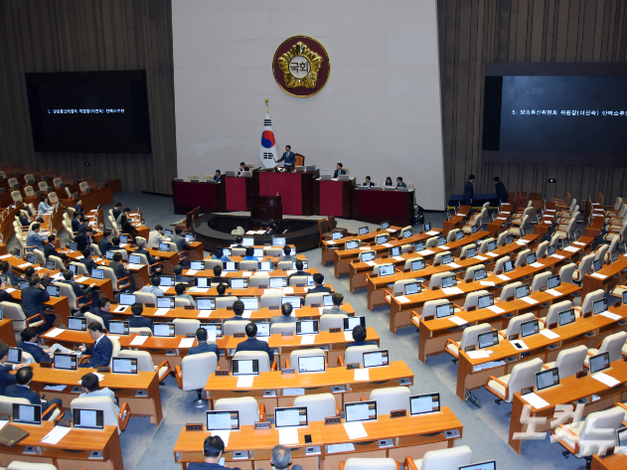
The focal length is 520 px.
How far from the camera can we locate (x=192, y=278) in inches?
418

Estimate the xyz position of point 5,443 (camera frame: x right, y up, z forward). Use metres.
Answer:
(-2.96, -2.00, 5.00)

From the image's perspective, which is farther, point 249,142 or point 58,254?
point 249,142

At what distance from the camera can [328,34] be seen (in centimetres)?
1722

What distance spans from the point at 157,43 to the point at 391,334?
51.5 ft

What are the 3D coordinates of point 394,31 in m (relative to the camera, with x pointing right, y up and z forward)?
(2.60, 6.50, 16.59)

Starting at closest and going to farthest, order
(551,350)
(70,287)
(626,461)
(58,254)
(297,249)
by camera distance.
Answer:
(626,461) < (551,350) < (70,287) < (58,254) < (297,249)

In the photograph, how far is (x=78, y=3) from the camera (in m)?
20.4

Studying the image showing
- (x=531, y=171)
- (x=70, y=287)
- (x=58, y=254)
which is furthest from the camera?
(x=531, y=171)

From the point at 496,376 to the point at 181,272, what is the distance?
5.94 m

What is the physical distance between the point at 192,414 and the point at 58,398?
64.1 inches

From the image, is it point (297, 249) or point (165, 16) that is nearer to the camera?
point (297, 249)

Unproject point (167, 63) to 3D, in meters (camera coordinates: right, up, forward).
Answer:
(-5.54, 6.52, 19.74)

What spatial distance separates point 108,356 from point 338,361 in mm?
2989

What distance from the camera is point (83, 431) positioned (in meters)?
5.28

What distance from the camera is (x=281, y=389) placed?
20.1 feet

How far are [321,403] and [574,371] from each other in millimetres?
3480

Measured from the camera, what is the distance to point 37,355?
22.9ft

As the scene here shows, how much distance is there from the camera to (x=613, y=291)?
9463 millimetres

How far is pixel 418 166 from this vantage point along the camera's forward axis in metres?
17.5

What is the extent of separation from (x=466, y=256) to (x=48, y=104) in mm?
17992

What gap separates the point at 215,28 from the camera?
717 inches

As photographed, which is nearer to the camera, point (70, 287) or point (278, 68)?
point (70, 287)
